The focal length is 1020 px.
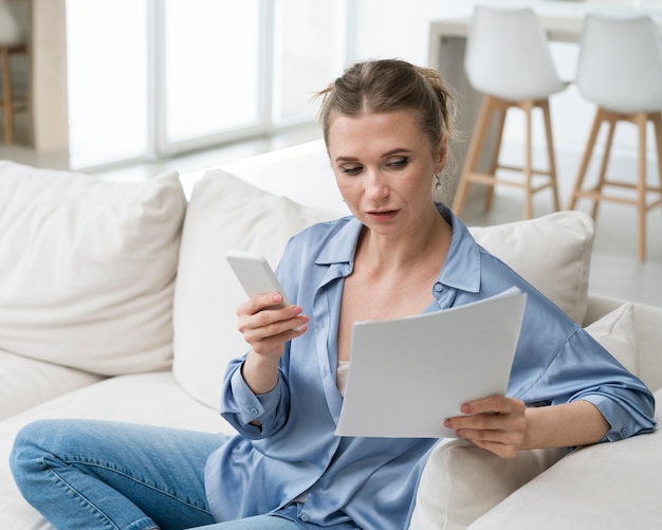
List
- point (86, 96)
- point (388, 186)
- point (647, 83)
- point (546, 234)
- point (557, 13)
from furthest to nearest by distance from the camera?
point (557, 13), point (86, 96), point (647, 83), point (546, 234), point (388, 186)

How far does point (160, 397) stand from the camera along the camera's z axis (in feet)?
6.94

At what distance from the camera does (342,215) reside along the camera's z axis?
2.03 meters

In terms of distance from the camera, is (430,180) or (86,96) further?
(86,96)

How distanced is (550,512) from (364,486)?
34 centimetres

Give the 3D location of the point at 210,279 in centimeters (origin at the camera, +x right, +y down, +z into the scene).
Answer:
(-25, 3, 211)

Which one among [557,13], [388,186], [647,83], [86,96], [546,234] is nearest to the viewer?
[388,186]

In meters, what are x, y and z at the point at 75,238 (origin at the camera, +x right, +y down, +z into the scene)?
(-0.56, -0.06, 2.27)

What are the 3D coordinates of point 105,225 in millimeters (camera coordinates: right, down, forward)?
(-495, -86, 2246)

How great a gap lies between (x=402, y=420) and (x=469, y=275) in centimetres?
30

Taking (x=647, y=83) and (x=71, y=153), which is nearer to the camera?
(x=647, y=83)

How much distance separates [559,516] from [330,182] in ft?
14.5

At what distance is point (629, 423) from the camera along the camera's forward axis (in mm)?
1397

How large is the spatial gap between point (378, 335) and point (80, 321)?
1.27 metres

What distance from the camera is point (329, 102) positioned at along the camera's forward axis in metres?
1.50

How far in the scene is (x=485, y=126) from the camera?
471 cm

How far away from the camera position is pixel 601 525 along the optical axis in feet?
3.91

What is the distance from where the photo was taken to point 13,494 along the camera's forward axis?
5.70 ft

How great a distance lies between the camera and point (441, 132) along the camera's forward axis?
1501mm

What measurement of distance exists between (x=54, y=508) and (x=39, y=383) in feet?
2.11

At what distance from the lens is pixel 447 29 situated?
489 cm

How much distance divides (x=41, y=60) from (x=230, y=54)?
6.05ft

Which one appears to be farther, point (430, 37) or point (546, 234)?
point (430, 37)
